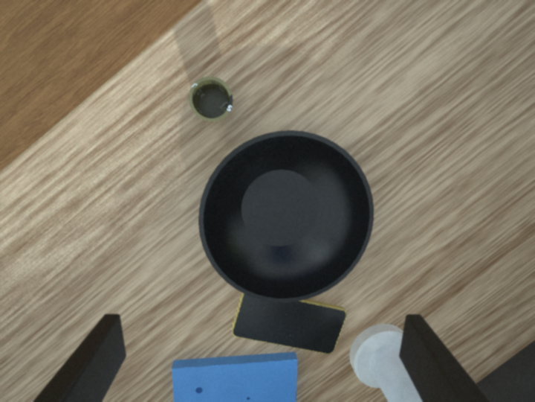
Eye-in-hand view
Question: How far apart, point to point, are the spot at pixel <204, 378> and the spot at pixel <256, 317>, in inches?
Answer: 4.1

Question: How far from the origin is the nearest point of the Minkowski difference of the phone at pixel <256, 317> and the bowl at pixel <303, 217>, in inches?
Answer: 1.3

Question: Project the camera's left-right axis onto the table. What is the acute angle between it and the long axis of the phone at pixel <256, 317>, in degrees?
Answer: 16

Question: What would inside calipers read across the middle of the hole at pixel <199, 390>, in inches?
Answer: 0.4

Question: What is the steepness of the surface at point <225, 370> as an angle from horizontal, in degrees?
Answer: 0

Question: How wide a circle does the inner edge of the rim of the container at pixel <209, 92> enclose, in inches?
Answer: 1.4

